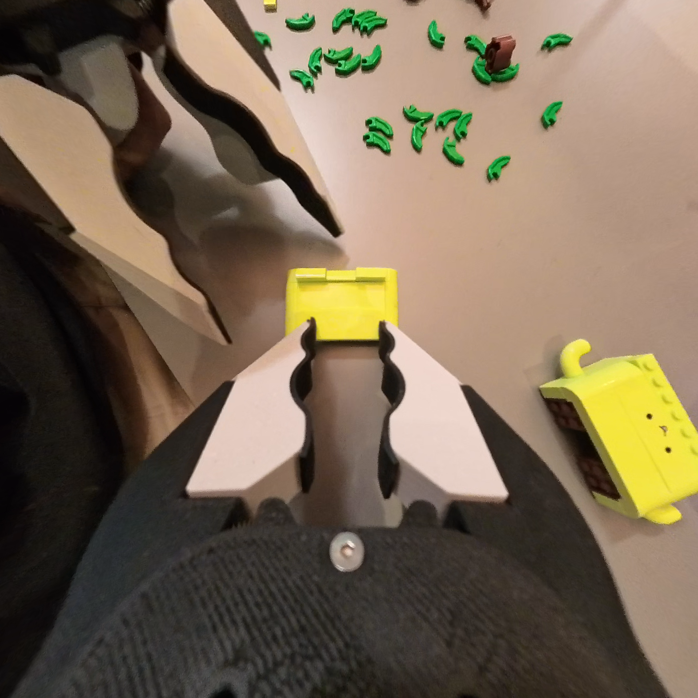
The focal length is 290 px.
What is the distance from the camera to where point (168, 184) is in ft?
0.594

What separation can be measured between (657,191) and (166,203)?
11.71 inches

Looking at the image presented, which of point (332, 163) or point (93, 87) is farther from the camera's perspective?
point (332, 163)

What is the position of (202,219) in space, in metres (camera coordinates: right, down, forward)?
(-0.089, -0.079, 0.178)

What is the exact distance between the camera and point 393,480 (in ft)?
0.246

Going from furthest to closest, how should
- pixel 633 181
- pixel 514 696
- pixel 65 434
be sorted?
pixel 633 181 → pixel 65 434 → pixel 514 696

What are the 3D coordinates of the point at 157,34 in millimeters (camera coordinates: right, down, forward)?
(-73, -119, 111)

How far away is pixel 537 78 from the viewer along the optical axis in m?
0.188

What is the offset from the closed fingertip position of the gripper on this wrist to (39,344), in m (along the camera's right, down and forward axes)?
(-0.162, 0.012, 0.001)

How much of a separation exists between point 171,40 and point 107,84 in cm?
3.5

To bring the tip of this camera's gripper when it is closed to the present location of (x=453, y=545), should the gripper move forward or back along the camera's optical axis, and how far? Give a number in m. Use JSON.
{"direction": "back", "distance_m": 0.102}

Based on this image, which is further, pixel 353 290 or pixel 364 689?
pixel 353 290

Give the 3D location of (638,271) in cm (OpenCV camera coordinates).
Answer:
(16.8, -4.5, 17.0)

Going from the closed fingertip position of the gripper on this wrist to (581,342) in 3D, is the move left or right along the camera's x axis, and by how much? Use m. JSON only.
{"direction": "right", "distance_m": 0.121}

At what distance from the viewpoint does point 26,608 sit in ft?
0.403

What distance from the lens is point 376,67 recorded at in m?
0.190

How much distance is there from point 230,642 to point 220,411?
5.1 centimetres

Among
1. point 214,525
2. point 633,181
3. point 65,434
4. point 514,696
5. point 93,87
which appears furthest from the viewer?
point 633,181

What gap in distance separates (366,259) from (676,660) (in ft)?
0.835

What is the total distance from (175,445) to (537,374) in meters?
0.174

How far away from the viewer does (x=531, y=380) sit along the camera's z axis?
0.533ft

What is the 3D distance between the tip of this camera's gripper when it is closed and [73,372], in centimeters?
15.1

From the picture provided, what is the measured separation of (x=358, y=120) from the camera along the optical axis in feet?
0.609

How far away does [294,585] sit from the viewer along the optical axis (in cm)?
4.6

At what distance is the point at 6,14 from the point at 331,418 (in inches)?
6.89

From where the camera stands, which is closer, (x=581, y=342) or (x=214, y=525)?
(x=214, y=525)

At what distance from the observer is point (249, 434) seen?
0.248ft
